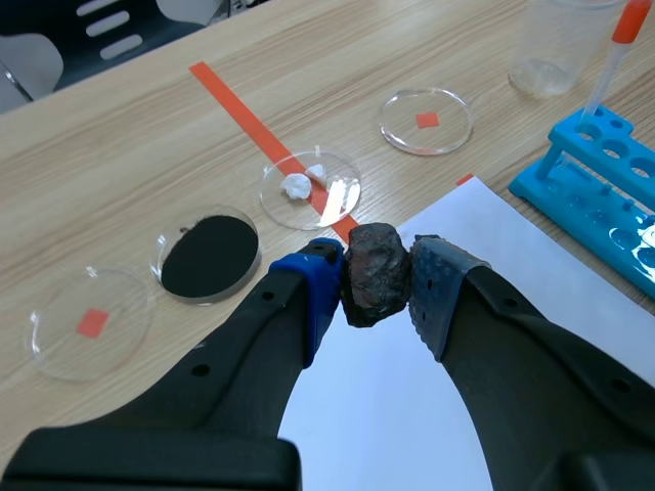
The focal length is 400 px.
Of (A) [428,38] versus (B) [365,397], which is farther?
(A) [428,38]

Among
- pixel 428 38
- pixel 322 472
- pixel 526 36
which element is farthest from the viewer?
pixel 428 38

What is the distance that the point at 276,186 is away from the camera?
0.366m

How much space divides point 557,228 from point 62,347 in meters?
0.397

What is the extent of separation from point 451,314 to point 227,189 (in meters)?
0.298

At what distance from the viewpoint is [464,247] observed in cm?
32.5

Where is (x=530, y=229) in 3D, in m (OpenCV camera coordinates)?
(0.164, -0.019, 0.330)

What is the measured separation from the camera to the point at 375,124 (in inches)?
15.85

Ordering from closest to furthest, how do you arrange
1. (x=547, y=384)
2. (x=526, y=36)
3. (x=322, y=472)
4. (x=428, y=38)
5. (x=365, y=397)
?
(x=547, y=384), (x=322, y=472), (x=365, y=397), (x=526, y=36), (x=428, y=38)

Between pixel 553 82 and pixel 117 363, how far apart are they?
0.469m

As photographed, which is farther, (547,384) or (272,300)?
(272,300)

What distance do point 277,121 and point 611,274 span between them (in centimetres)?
32.7

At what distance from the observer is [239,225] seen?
342mm

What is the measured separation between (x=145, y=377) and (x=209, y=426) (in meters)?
0.252

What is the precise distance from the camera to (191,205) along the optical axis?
0.360m

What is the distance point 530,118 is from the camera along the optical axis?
39.8 cm

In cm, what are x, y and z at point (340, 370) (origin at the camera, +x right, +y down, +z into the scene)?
(0.6, 8.1, 27.8)

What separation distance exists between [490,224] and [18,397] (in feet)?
1.237

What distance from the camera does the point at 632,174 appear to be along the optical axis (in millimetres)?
264

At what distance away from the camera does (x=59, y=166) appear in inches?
15.44

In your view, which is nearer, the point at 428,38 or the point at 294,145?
the point at 294,145

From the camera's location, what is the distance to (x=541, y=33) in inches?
14.56

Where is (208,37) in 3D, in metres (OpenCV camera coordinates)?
(-0.153, -0.268, 0.495)
